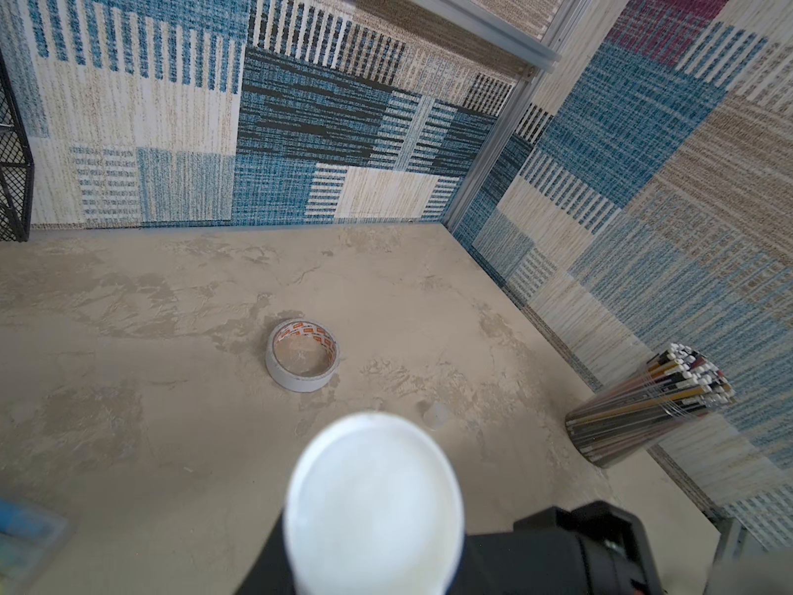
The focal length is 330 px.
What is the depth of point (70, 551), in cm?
25.0
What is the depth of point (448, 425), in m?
0.45
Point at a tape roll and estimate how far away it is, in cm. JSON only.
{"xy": [304, 381], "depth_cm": 38.9}
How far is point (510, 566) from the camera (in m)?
0.10
